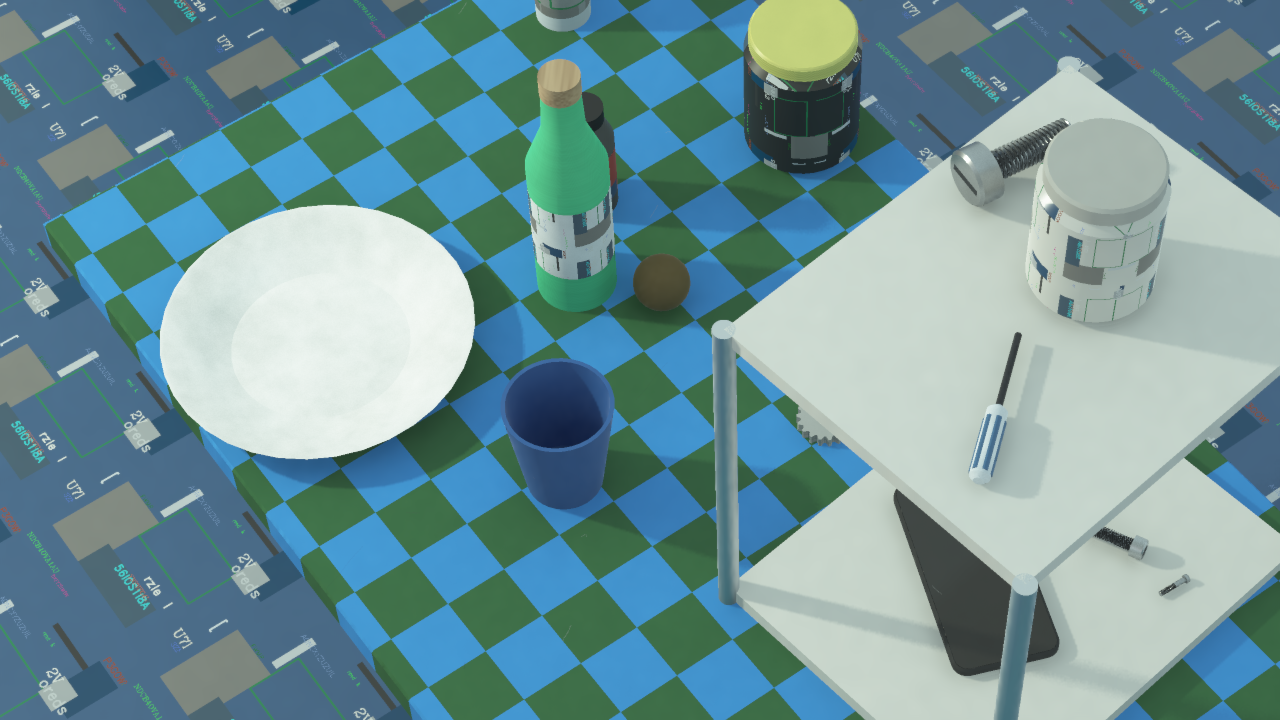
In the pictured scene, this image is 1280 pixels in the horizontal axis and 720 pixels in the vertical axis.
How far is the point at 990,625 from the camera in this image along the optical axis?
6.239 feet

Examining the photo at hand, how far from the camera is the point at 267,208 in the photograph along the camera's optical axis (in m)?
2.165

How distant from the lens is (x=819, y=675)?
1.904 meters

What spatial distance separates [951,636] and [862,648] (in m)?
0.061

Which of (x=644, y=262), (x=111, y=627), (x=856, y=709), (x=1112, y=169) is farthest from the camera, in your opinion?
(x=111, y=627)

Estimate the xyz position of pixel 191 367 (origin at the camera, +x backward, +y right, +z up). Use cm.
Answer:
(-205.9, -32.9, -0.5)

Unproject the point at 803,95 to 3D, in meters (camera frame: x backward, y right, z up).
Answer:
(-2.085, 0.121, 0.196)

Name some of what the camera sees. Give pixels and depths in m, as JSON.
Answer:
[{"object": "bolt", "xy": [1125, 542], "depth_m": 1.934}, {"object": "ball", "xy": [661, 282], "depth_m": 2.061}]

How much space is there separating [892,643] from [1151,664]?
0.174 meters

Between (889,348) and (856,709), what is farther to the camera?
(856,709)

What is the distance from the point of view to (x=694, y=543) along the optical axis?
77.69 inches

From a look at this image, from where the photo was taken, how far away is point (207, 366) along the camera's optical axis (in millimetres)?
2066

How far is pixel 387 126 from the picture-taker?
220.9 centimetres

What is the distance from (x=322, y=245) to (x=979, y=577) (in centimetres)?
56.6

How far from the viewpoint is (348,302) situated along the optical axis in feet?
6.902

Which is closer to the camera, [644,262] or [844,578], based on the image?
[844,578]

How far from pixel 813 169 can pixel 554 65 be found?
30.0 cm

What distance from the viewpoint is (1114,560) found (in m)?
1.938
